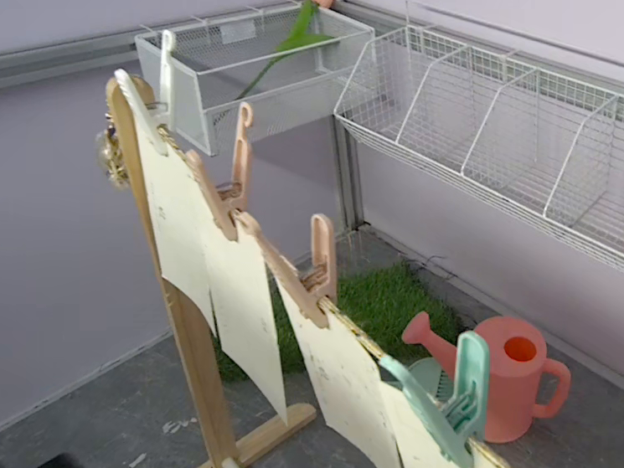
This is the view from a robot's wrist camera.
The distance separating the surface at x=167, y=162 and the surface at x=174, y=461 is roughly 43.7 cm.
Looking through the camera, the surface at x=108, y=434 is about 82.2 cm away.
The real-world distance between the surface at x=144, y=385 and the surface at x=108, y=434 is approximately 7.2 cm.
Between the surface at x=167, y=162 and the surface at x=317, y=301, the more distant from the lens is the surface at x=167, y=162.
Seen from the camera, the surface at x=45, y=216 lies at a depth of 87.1 cm.
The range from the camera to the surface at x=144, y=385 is 87.5 cm.
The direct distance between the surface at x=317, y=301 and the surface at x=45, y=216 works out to 65.4 cm.
